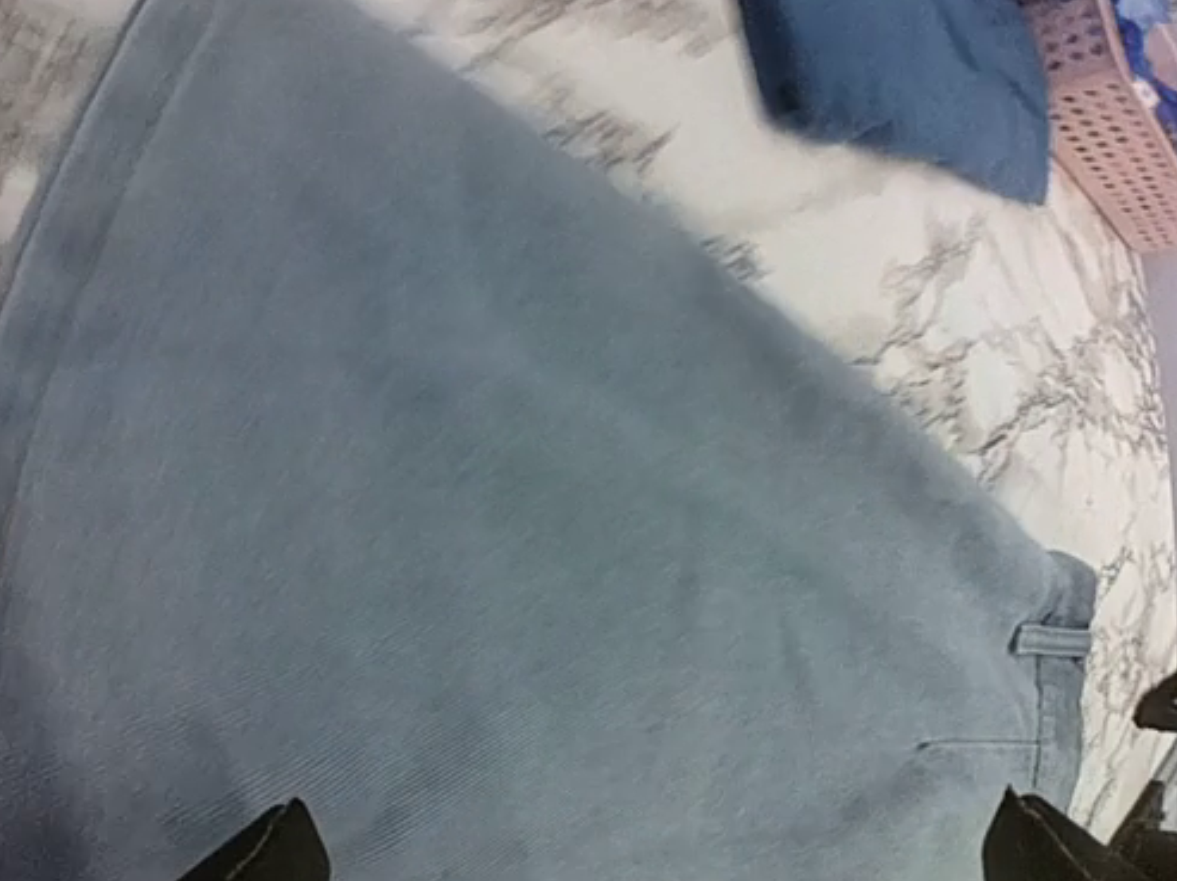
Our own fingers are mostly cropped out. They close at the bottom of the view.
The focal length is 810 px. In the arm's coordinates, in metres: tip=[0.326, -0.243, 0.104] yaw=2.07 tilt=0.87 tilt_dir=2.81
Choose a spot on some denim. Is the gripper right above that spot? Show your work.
Denim: pixel (390, 490)
Going straight down, the gripper lands at: (382, 727)
Gap right in the image ≈ 0.003 m
Gap up in the image ≈ 0.052 m
Image right, in the arm's axes = (cos(yaw), sin(yaw)) = (cos(2.07), sin(2.07)) = (-0.479, 0.878)
Image up, in the arm's axes = (-sin(yaw), cos(yaw)) = (-0.878, -0.479)
Move = gap right × image right + gap up × image up = 0.003 × (-0.479, 0.878) + 0.052 × (-0.878, -0.479) = (-0.047, -0.022) m
Target = tip + move = (0.326, -0.243) + (-0.047, -0.022) = (0.279, -0.265) m
Length of the move = √((-0.047)² + (-0.022)²) = 0.052 m
Lined up (within 0.02 m)? 0.052 ≥ 0.02, so no
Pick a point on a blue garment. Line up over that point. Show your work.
Blue garment: pixel (884, 25)
Going straight down, the gripper lands at: (382, 727)
Gap right in the image ≈ 0.202 m
Gap up in the image ≈ 0.254 m
Image right, in the arm's axes = (cos(yaw), sin(yaw)) = (cos(2.07), sin(2.07)) = (-0.479, 0.878)
Image up, in the arm's axes = (-sin(yaw), cos(yaw)) = (-0.878, -0.479)
Move = gap right × image right + gap up × image up = 0.202 × (-0.479, 0.878) + 0.254 × (-0.878, -0.479) = (-0.320, 0.056) m
Target = tip + move = (0.326, -0.243) + (-0.320, 0.056) = (0.006, -0.187) m
Length of the move = √((-0.320)² + 0.056²) = 0.325 m
Lined up before the move (within 0.02 m)? 0.325 ≥ 0.02, so no
